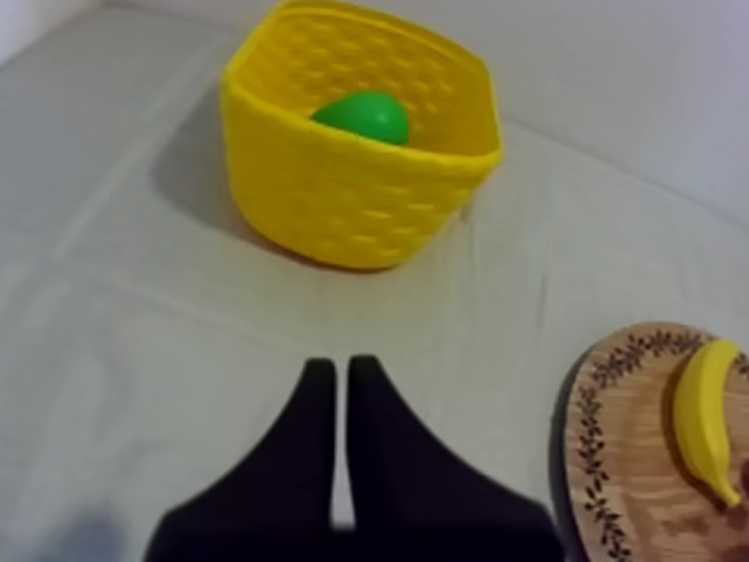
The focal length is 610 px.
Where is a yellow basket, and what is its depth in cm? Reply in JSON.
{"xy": [350, 197], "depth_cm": 37.9}
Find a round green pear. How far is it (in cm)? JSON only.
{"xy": [369, 114], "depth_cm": 47.6}
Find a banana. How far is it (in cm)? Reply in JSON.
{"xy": [699, 426], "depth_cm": 36.5}
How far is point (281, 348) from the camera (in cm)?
38.0
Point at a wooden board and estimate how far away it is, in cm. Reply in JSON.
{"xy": [648, 517], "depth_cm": 33.5}
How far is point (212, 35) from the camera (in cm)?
66.1
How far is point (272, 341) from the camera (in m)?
0.383
